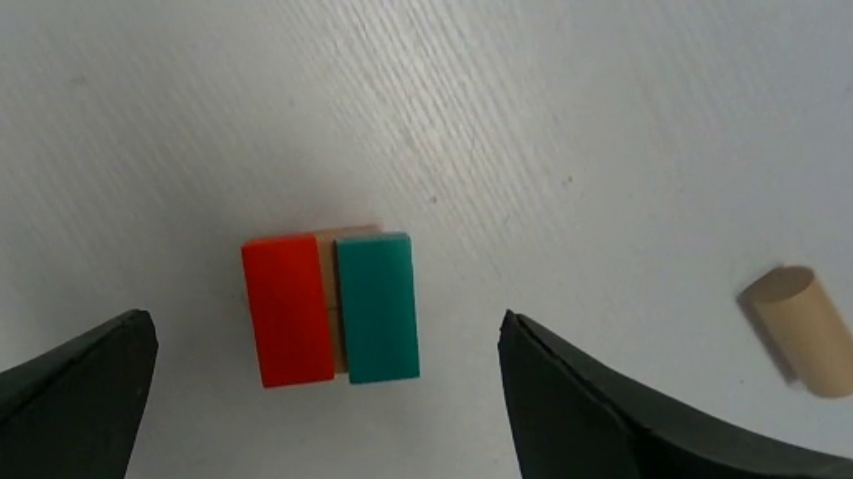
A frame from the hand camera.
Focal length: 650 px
Copying the photo's arrangement of the tan cylinder near 789,299 and the red block near 281,266 onto a shelf, which side would the red block near 281,266 occupy, right or left?
Answer: left
Where should a robot be, left or right of the red block near 281,266, to pull it away from the side edge of the picture it's nearest?
Answer: right
If I want to set a napkin beside the teal block near 377,299 on the side facing the tan cylinder near 789,299, which side of the teal block near 377,299 is that in the image, left or right?
Answer: right
